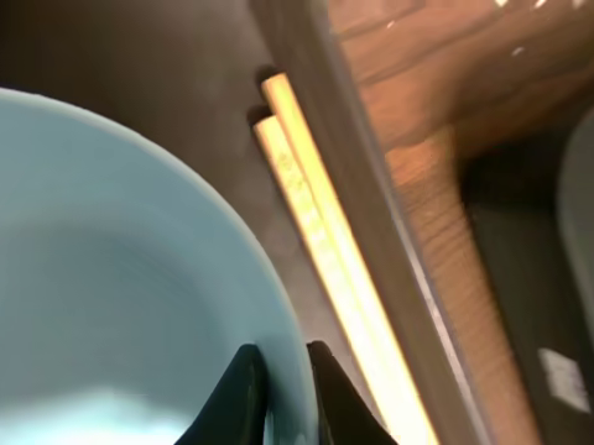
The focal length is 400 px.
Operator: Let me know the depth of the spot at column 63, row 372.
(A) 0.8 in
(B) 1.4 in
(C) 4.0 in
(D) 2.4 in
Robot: (C)
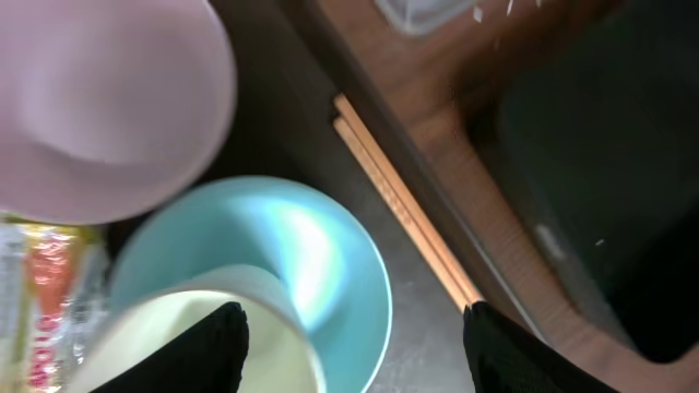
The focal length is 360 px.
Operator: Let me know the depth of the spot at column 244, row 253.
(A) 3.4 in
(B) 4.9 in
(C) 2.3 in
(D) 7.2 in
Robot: (D)
